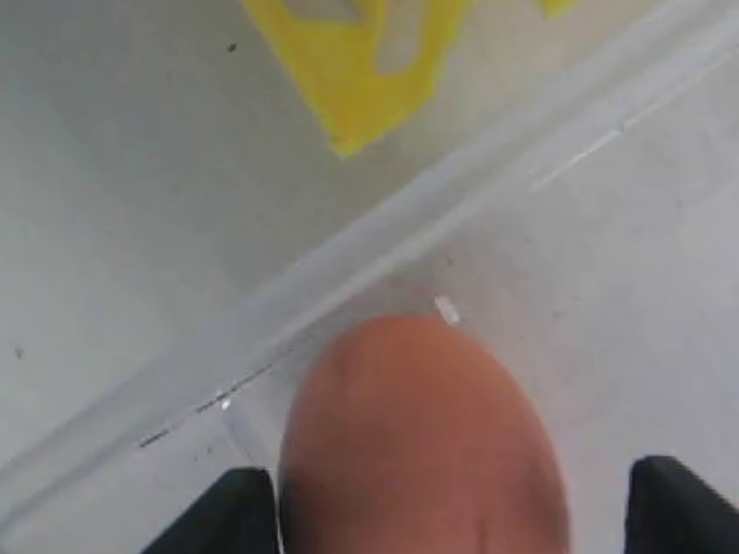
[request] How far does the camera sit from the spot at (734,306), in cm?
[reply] Roughly 13.8 cm from the viewpoint.
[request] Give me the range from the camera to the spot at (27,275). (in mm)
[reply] The depth is 168 mm.
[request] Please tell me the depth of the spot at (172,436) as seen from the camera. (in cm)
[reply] Roughly 16.7 cm.
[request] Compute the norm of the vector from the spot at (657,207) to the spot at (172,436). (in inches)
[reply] About 3.9 in apart.
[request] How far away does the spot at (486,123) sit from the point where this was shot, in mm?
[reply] The spot at (486,123) sits about 144 mm away.
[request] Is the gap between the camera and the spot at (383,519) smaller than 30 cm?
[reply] Yes.
